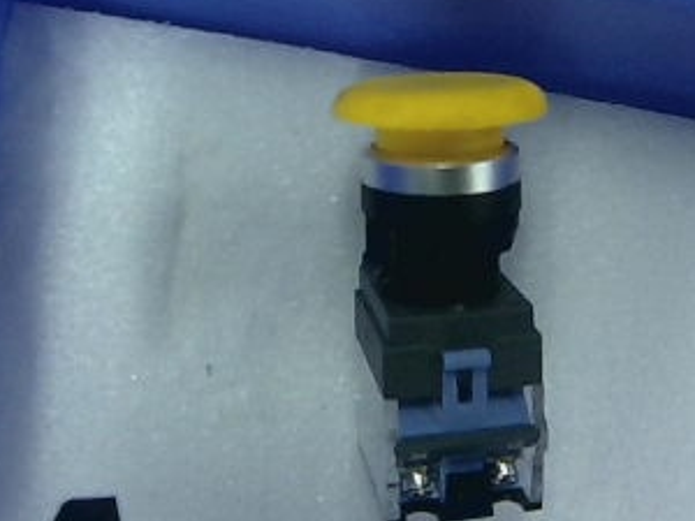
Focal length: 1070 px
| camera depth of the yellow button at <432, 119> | 18.5 centimeters. |
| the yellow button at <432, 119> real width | 1.6 centimeters. |
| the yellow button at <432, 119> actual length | 3.5 centimeters. |
